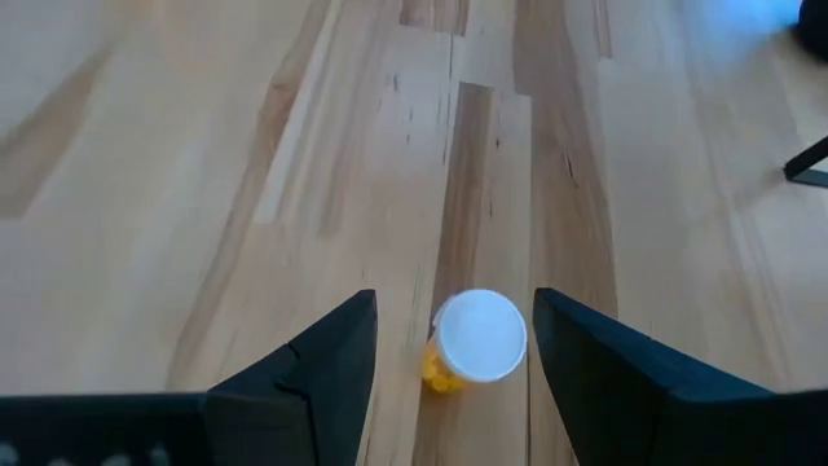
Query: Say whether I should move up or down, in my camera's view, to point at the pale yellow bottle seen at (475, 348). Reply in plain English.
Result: Looks like down.
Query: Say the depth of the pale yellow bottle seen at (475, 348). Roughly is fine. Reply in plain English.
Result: 5 in or so.
